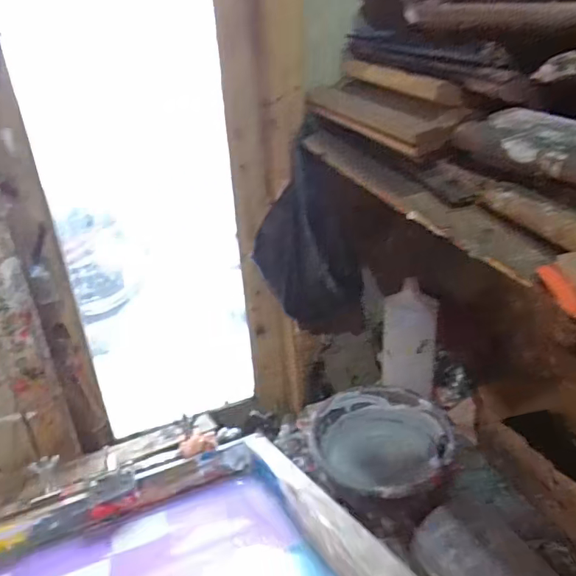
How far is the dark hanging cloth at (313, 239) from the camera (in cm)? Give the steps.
Edge pixels: (294, 156), (361, 314)
Real size ~ 26.4 cm
Size in pixels = sqrt((361 - 294)**2 + (314 - 156)**2) = 172 px
Focal length ~ 490 px
Depth = focal length * real size / size in pixels = 490 * 26.4 / 172 = 75.2 cm
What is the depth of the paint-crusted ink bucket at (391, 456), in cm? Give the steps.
Edge pixels: (310, 452), (455, 452)
Real size ~ 20.6 cm
Size in pixels = 455 - 310 = 145 px
Depth = focal length * real size / size in pixels = 490 * 20.6 / 145 = 69.6 cm
